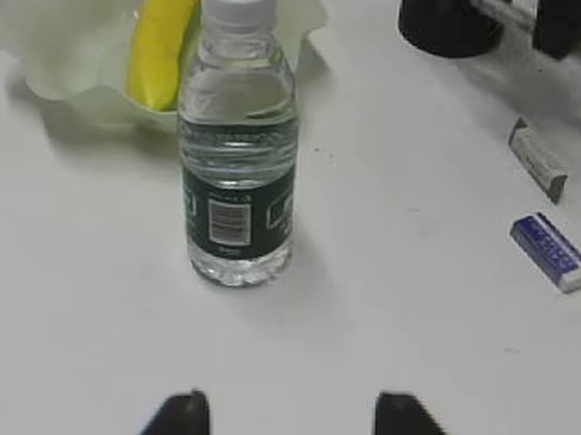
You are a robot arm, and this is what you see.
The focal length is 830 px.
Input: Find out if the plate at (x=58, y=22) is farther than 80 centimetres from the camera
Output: No
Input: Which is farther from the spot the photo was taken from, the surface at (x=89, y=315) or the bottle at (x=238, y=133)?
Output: The surface at (x=89, y=315)
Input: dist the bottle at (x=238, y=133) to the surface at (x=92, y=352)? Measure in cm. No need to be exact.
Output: ~14 centimetres
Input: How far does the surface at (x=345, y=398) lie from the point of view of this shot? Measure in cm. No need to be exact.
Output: ~41 centimetres
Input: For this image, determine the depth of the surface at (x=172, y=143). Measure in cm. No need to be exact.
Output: ~53 centimetres
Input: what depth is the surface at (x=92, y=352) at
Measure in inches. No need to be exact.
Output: ~17 inches
